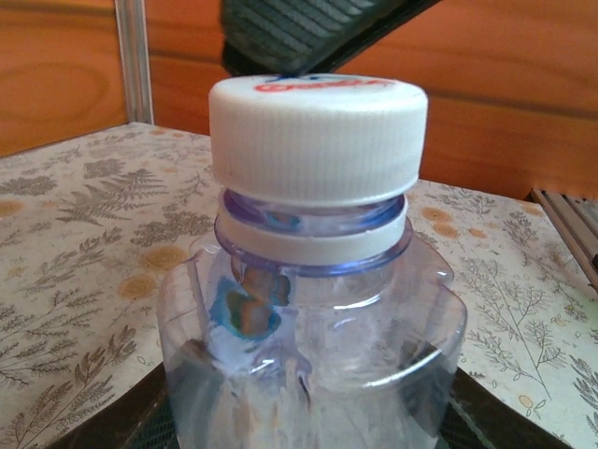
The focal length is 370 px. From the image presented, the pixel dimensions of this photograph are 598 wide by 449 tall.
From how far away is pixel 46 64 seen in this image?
548 mm

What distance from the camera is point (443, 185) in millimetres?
559

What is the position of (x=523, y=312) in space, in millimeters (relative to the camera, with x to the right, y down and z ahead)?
(190, 76, 307)

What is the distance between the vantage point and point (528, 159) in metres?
0.561

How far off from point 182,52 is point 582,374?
27.99 inches

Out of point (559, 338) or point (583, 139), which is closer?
point (559, 338)

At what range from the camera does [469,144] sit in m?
0.573

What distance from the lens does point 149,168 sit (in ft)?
1.623

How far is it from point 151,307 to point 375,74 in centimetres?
47.9

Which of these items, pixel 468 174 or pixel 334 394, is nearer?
pixel 334 394

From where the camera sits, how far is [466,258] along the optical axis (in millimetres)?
376

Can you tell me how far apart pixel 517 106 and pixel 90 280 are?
58.8 cm

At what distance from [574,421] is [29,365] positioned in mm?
331

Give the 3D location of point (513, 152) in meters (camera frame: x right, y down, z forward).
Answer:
(0.332, -0.110, 0.562)

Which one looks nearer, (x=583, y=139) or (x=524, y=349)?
(x=524, y=349)

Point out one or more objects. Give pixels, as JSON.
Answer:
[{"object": "bluish clear plastic bottle", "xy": [307, 347]}]

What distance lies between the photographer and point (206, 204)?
421 mm

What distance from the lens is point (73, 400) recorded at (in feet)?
0.653
